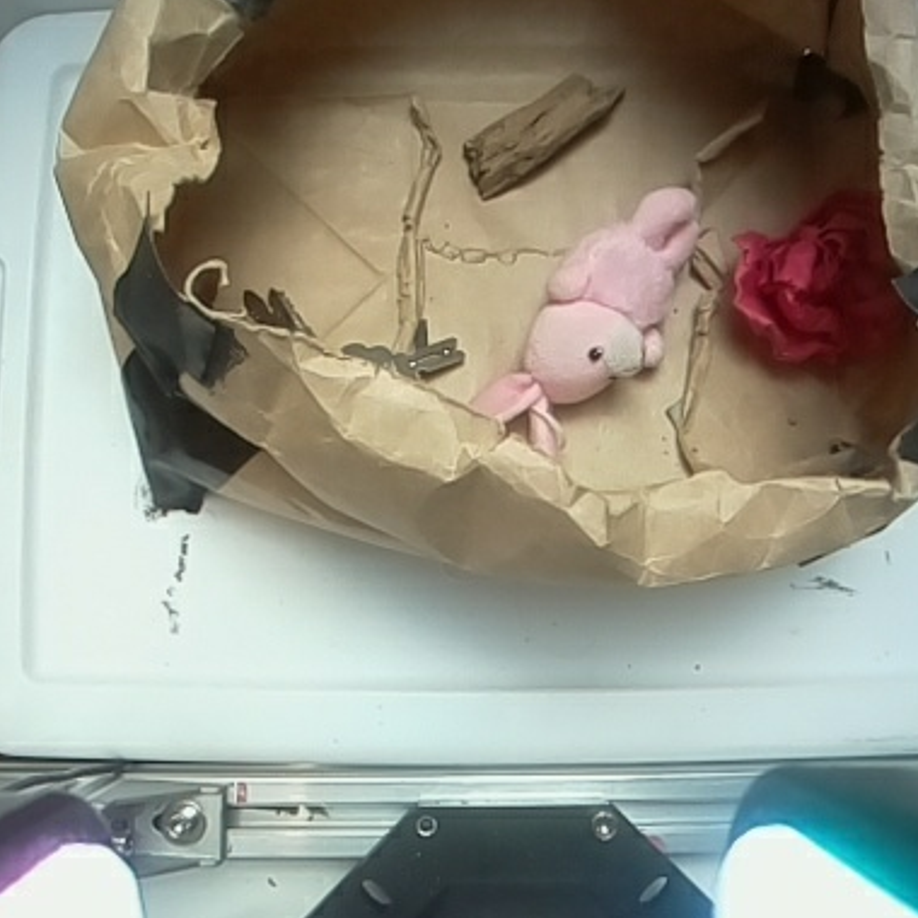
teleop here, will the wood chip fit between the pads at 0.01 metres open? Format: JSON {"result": false}
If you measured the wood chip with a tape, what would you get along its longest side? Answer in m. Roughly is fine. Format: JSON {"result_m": 0.07}
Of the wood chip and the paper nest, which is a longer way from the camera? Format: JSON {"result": "wood chip"}
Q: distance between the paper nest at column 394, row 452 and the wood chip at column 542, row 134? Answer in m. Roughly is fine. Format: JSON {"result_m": 0.18}
